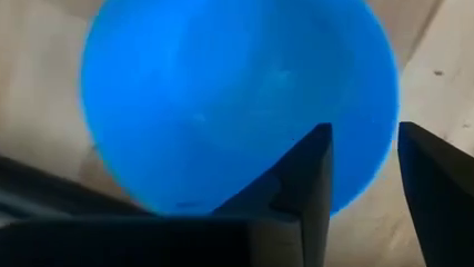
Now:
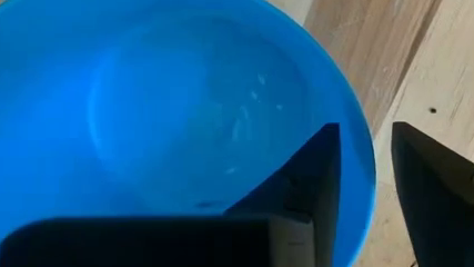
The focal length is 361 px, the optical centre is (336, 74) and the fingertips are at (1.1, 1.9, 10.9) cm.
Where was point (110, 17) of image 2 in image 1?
out of view
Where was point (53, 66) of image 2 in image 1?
[154, 16]
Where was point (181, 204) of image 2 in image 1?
[231, 139]
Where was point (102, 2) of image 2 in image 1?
out of view
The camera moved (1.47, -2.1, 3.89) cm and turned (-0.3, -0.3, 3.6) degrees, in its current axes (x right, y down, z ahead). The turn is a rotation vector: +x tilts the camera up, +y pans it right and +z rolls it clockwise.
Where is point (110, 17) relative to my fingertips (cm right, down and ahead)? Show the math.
In image 1: out of view, so can't triangulate
Depth: about 11.9 cm
Right of the camera = (x - centre x) * depth / focal length = (110 - 336) * 11.9 / 361 = -7.4 cm
Down from the camera = (y - centre y) * depth / focal length = (17 - 74) * 11.9 / 361 = -1.9 cm
Offset = (right, down, depth) - fingertips = (-7.4, -1.9, 11.9) - (1.1, 1.9, 10.9) = (-8.5, -3.8, 1.0) cm
Between the fingers? no
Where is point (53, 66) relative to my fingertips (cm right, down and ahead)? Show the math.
In image 1: (154, 16)
Lens distortion: small
Without the rotation = (154, 16) rotated by (0.3, 0.3, -3.6) degrees = (153, 26)
Disparity in x = 153 - 53 = 100 px
Pixels from centre = 153 - 336 = -183 px
Depth = (focal length * move right - pixels from centre * move ahead) / disparity = (361 * 1.47 - (-183) * 3.89) / 100 = (530.67 - (-711.87)) / 100 = 1242.54 / 100 = 12.4 cm
Right of the camera = (x - centre x) * depth / focal length = (53 - 336) * 12.4 / 361 = -9.7 cm
Down from the camera = (y - centre y) * depth / focal length = (66 - 74) * 12.4 / 361 = -0.3 cm
Offset = (right, down, depth) - fingertips = (-9.7, -0.3, 12.4) - (1.1, 1.9, 10.9) = (-10.8, -2.2, 1.5) cm
Between the fingers? no
